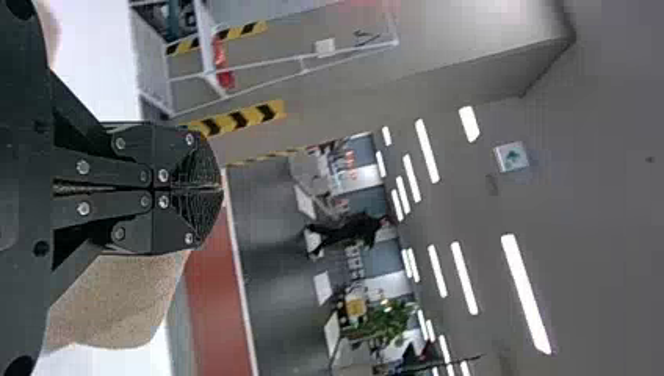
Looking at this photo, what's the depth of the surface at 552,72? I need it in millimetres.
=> It's 2397mm away.
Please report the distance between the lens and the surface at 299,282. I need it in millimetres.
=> The depth is 5169mm.
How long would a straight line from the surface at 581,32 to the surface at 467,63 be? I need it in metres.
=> approx 0.679m
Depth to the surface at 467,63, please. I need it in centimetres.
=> I'd estimate 215.2cm.
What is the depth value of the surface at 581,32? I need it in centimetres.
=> About 203.8cm.
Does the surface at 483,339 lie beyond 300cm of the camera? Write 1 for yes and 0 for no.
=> 1
